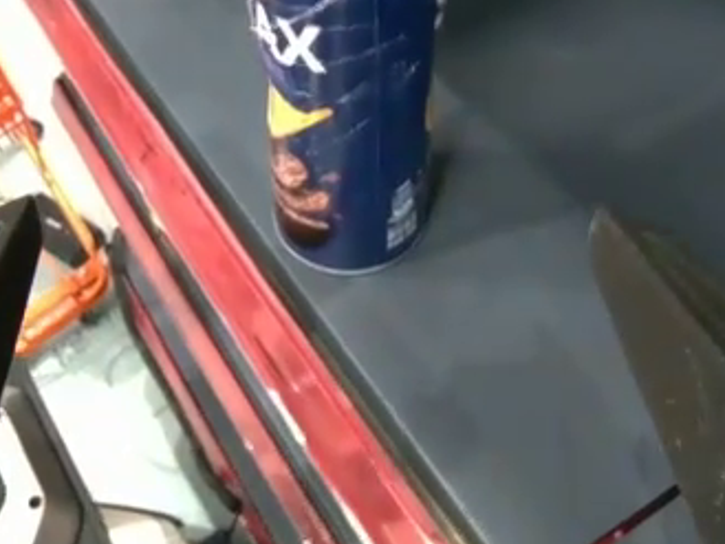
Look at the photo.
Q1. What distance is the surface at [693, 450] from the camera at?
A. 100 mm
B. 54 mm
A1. A.

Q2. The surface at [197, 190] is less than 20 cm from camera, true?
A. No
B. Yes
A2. A.

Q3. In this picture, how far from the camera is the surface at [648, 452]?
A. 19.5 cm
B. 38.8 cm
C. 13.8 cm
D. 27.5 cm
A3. D.

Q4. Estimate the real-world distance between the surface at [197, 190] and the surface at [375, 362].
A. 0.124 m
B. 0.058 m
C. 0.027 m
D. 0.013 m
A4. A.

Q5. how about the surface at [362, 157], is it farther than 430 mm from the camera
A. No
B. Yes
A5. A.

